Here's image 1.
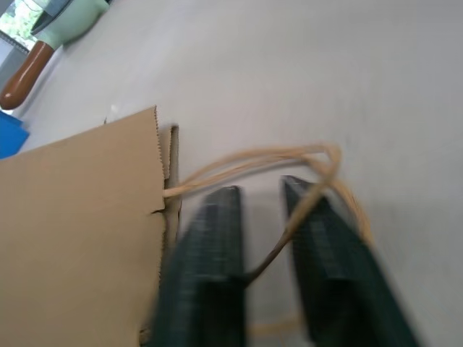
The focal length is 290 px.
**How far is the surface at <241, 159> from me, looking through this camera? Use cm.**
The surface at <241, 159> sits 14.2 centimetres from the camera.

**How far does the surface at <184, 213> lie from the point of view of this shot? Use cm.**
The range from the camera to the surface at <184, 213> is 14.2 centimetres.

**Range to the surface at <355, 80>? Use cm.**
The distance between the camera and the surface at <355, 80> comes out to 13.1 centimetres.

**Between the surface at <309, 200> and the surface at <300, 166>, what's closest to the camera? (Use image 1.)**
Comparing the surface at <309, 200> with the surface at <300, 166>, the nearer to the camera is the surface at <309, 200>.

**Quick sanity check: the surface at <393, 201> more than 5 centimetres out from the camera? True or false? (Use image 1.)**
true

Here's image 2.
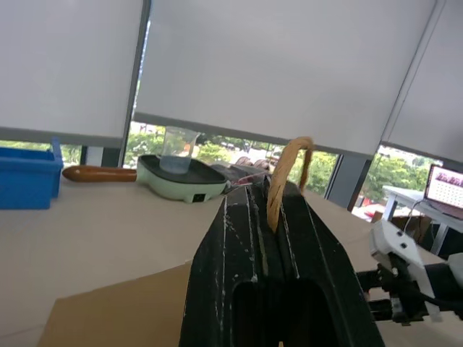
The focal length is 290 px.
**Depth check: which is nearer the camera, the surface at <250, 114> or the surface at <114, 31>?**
Of the two, the surface at <250, 114> and the surface at <114, 31>, the one nearest the camera is the surface at <114, 31>.

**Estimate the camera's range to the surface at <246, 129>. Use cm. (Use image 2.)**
The surface at <246, 129> is at a depth of 104.1 centimetres.

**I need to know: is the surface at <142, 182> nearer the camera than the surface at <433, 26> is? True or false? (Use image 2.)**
true

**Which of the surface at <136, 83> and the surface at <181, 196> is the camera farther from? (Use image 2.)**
Looking at the surface at <136, 83> and the surface at <181, 196>, the one further back is the surface at <136, 83>.

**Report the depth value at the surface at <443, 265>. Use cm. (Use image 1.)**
The scene depth at the surface at <443, 265> is 8.3 centimetres.

